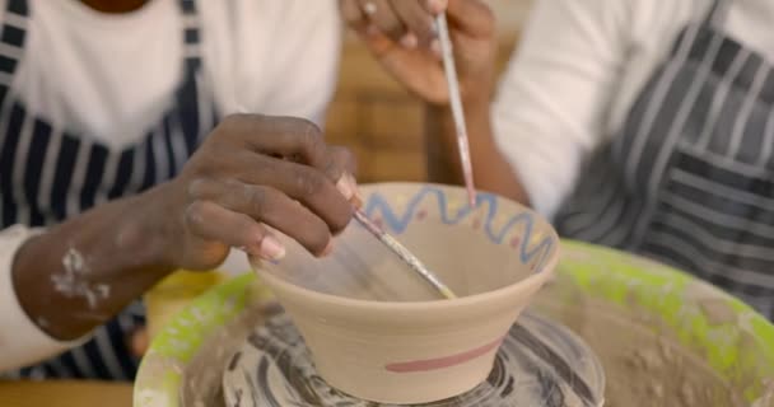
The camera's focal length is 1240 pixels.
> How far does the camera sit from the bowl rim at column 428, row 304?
66.6 cm
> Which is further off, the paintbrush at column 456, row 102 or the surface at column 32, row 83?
The surface at column 32, row 83
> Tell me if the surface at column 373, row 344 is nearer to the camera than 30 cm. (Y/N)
N
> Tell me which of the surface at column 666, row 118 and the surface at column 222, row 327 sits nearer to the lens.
The surface at column 222, row 327
